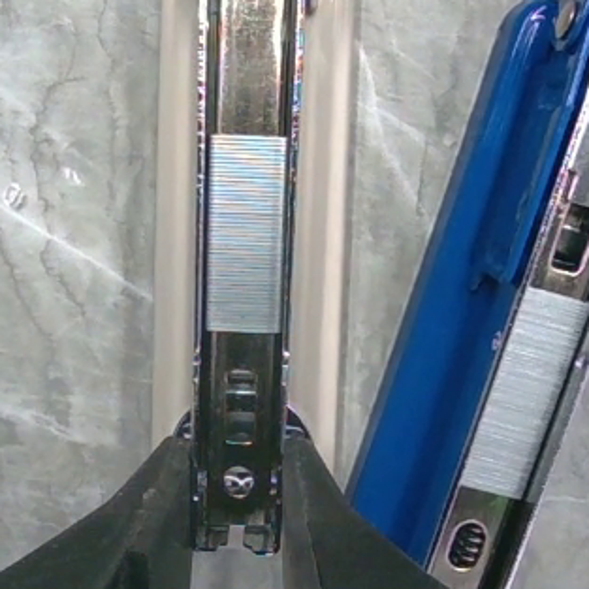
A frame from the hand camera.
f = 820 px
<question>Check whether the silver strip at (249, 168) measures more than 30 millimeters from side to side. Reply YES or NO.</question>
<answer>NO</answer>
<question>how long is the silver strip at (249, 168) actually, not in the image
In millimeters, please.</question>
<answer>31</answer>
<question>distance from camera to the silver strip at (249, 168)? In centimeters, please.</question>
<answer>13</answer>
